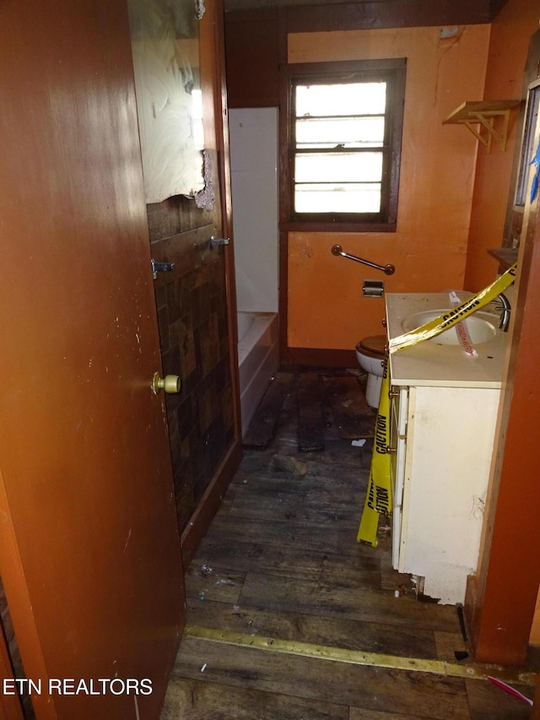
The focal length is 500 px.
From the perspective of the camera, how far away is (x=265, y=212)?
3.65 meters

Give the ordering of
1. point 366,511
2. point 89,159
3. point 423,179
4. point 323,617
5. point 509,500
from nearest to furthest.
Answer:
point 89,159
point 509,500
point 323,617
point 366,511
point 423,179

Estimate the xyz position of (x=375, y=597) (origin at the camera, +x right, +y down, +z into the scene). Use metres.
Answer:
(0.38, 0.86, 1.81)

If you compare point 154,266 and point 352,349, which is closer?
point 154,266

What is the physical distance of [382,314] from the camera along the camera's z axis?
3.72m

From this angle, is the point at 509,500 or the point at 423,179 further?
the point at 423,179

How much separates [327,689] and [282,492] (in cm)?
102

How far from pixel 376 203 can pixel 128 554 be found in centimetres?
304

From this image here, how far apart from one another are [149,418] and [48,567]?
1.61 ft

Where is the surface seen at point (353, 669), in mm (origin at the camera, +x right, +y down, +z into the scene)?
(258, 951, 1539)

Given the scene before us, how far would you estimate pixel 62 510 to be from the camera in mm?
874

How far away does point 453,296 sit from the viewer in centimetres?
222

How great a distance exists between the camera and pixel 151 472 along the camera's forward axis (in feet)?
4.27

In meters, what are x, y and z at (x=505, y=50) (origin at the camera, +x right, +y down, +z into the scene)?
(1.26, -1.65, 2.68)

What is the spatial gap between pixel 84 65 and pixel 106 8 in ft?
0.61

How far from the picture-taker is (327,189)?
357 centimetres

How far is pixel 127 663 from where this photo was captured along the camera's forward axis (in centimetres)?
117

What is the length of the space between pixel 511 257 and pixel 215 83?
1.44 meters

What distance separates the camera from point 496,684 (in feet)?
4.84

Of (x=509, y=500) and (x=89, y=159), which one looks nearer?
(x=89, y=159)

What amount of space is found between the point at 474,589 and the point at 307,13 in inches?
133

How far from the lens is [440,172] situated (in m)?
3.35

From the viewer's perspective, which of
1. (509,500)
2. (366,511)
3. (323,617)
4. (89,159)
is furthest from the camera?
(366,511)
